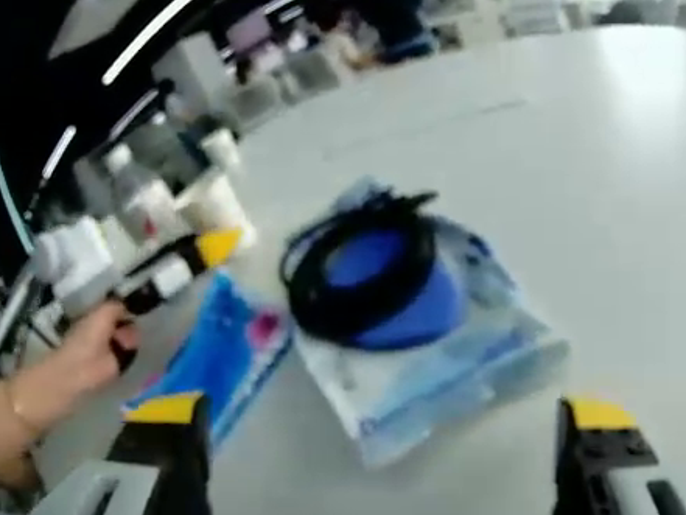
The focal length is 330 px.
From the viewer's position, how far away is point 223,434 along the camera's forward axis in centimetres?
18.0

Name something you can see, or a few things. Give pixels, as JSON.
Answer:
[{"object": "cable pouch", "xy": [402, 319]}]

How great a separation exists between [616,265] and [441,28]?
309.1cm

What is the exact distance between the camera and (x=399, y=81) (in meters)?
0.668

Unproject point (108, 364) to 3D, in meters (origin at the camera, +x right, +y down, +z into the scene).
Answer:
(-0.202, 0.090, 0.219)

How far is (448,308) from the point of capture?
0.169m

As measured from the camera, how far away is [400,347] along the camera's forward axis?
0.552 feet

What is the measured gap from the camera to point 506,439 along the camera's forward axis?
0.113 m

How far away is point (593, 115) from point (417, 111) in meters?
0.262

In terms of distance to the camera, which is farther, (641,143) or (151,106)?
(151,106)

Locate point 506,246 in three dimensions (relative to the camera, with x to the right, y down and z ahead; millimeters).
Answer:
(103, -7, 192)

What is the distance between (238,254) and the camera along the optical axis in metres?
0.355

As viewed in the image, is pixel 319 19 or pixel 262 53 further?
pixel 262 53

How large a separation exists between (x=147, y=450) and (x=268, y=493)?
100mm

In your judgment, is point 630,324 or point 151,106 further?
point 151,106

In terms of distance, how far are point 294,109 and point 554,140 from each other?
2.797ft

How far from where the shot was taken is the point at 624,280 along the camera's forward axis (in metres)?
0.131

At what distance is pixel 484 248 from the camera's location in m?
0.189
